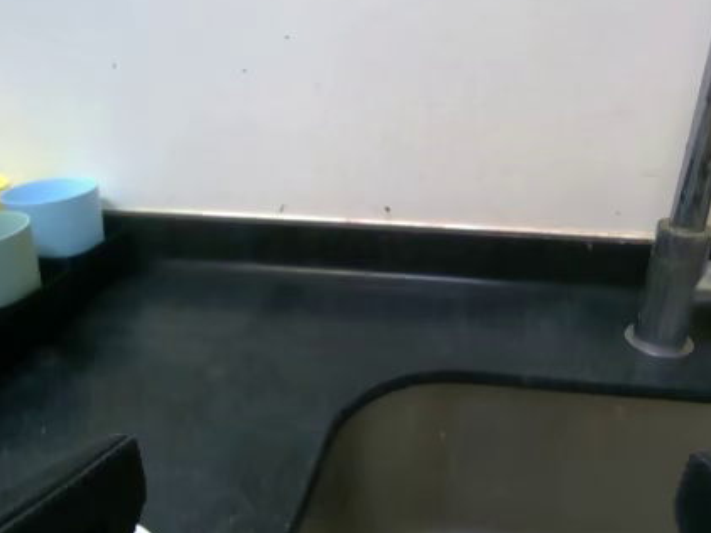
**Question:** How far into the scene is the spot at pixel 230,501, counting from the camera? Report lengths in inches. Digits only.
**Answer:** 11.5

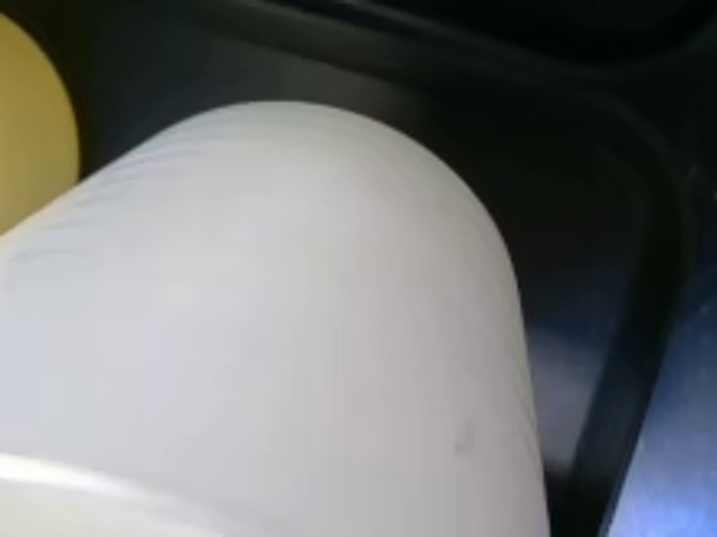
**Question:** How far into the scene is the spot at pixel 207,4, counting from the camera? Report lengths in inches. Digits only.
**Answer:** 7.6

